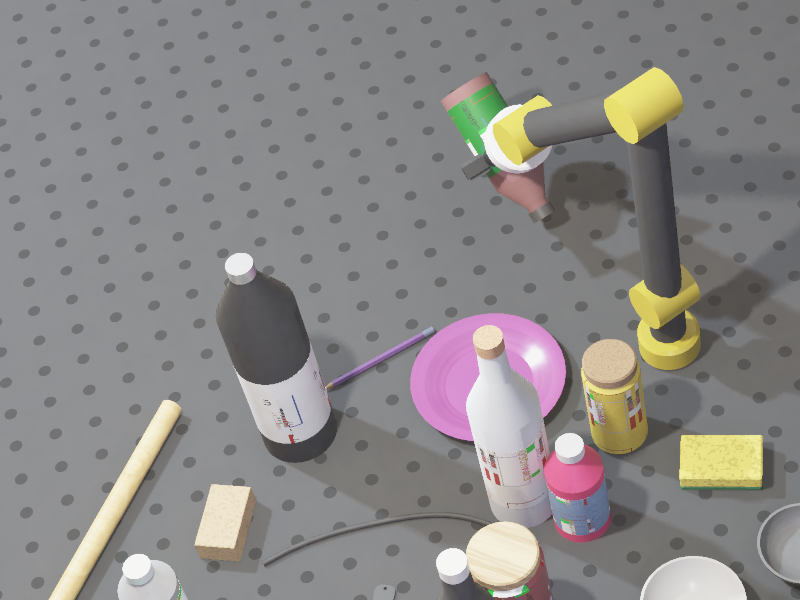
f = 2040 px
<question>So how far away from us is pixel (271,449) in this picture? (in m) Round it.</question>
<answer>2.3</answer>
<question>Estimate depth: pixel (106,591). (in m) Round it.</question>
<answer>2.3</answer>
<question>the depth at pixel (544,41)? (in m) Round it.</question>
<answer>2.7</answer>
